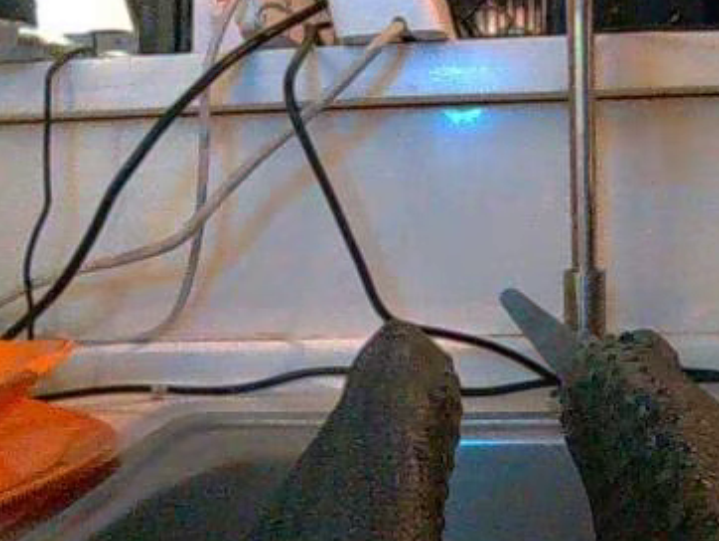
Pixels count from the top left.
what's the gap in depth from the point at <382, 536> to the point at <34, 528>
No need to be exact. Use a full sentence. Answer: The depth offset of the point at <34, 528> relative to the point at <382, 536> is 31 centimetres.
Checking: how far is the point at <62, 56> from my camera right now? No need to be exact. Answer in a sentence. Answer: The distance from the camera to the point at <62, 56> comes out to 56 centimetres.
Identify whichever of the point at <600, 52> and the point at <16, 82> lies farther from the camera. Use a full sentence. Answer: Of the point at <600, 52> and the point at <16, 82>, the one farther from the camera is the point at <16, 82>.
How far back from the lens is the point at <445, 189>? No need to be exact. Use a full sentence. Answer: The range from the camera to the point at <445, 189> is 53 centimetres.
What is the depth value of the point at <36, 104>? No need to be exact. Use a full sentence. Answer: The point at <36, 104> appears at a camera distance of 57 centimetres.
